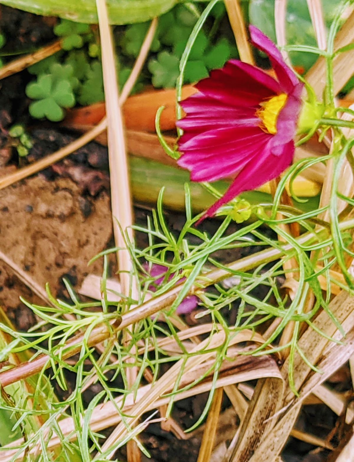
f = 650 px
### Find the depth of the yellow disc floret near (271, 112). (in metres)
0.208 metres

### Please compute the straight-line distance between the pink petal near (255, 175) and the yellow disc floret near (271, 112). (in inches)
1.0 inches

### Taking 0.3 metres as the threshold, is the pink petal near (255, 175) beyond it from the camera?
Nope

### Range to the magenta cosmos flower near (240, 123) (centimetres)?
21.5 centimetres

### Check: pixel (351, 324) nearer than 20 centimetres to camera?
Nope

